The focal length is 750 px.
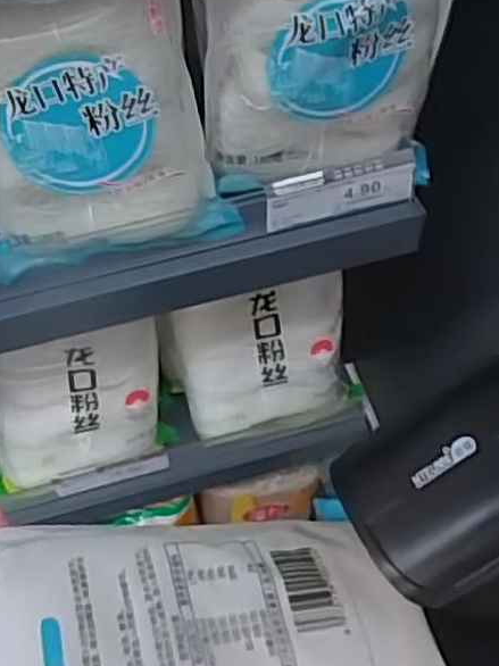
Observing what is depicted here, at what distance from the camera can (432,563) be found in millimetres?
280

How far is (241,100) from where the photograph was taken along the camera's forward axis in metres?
0.428

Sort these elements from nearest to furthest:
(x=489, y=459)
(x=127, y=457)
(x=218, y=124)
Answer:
(x=489, y=459)
(x=218, y=124)
(x=127, y=457)

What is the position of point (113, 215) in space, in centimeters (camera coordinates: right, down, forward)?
(-8.4, -7.3, 44.9)

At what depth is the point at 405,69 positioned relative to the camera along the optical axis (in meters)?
0.444

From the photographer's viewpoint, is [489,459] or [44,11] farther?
[44,11]

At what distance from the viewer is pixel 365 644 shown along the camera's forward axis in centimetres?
29.9

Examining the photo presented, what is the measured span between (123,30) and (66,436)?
390mm

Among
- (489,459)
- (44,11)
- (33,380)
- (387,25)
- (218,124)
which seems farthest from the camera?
(33,380)

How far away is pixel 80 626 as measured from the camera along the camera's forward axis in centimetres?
25.6

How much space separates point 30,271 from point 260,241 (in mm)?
150

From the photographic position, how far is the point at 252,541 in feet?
1.011

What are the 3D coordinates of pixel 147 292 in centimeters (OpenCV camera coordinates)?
(-6.6, -2.6, 47.5)

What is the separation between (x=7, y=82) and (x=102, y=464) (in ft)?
1.286

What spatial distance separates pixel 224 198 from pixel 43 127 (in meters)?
0.144

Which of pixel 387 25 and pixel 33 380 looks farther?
pixel 33 380

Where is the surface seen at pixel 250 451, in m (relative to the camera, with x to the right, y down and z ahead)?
(-0.001, 0.110, 0.728)

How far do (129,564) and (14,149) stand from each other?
0.787ft

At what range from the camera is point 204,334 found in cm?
64.3

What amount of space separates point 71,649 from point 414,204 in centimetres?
35.6

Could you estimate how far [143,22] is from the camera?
0.367m

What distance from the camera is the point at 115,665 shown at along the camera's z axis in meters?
0.253
